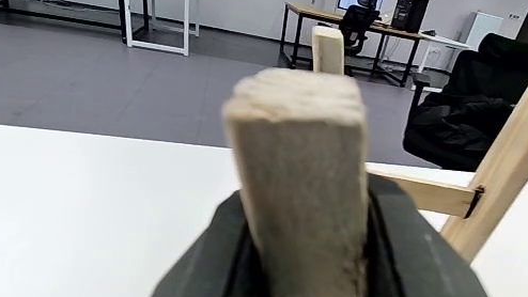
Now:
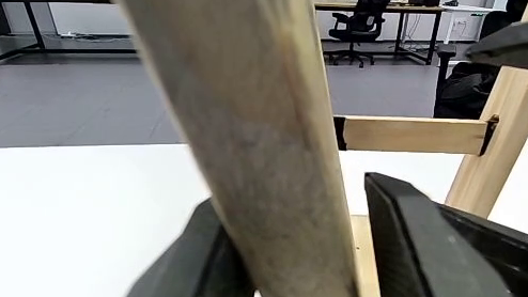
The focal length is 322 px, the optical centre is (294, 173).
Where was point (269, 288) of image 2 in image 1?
on the gripper
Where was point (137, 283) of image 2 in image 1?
on the gripper
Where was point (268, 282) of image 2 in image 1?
on the gripper
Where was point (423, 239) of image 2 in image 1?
on the gripper
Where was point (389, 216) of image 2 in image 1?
on the gripper
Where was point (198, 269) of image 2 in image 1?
on the gripper
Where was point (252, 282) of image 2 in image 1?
on the gripper
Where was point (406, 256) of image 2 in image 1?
on the gripper
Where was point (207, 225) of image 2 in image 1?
on the gripper
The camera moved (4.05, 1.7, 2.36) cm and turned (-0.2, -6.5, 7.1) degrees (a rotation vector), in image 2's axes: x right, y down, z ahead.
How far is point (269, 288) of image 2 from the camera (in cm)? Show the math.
Same point in image 1: it moves with the camera, so can't triangulate
Depth by eye ≈ 7.3 cm
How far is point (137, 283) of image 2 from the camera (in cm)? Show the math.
Same point in image 1: it moves with the camera, so can't triangulate
Depth by eye ≈ 5.9 cm
